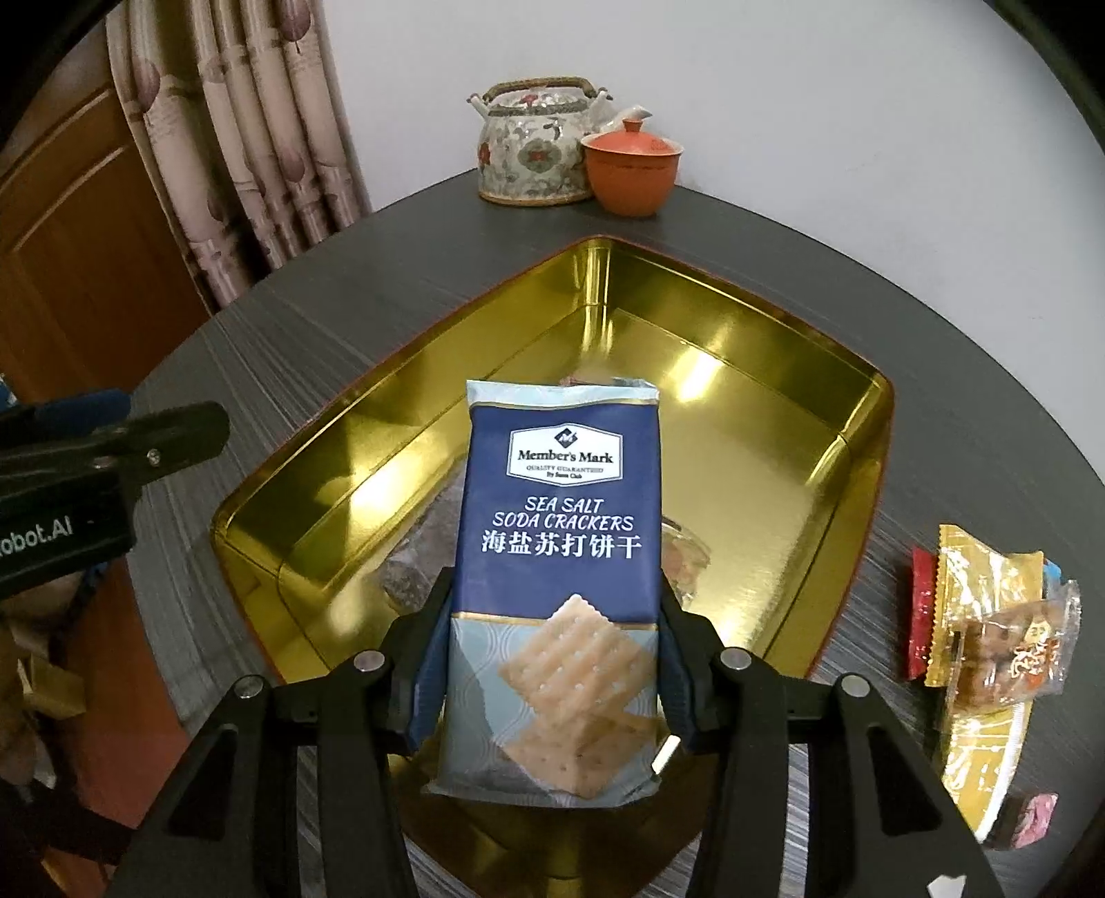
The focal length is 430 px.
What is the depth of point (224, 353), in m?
0.255
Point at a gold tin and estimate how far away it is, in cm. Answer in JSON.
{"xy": [773, 419], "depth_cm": 19.0}
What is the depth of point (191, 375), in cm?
24.6
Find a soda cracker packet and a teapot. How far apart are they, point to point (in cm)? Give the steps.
Soda cracker packet: at (550, 700), depth: about 8.5 cm
Teapot: at (539, 119), depth: about 27.7 cm
Gap in the image plane: about 35.4 cm
Depth gap = 27.7 - 8.5 = 19.2 cm
Total distance = sqrt(gap in the image plane^2 + depth gap^2) = sqrt(35.4^2 + 19.2^2) = 40.3 cm
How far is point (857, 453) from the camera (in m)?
0.164
